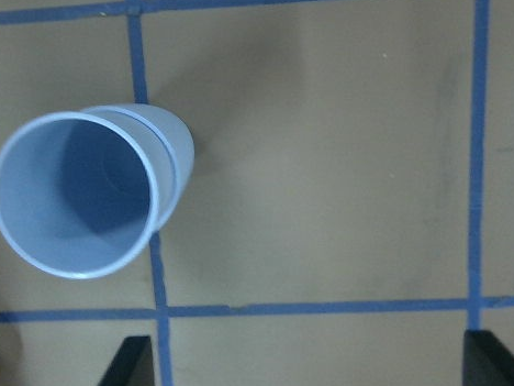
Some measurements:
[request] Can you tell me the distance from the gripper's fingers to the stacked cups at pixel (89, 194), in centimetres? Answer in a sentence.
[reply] The distance separating the stacked cups at pixel (89, 194) from the fingertips is 22.6 centimetres.
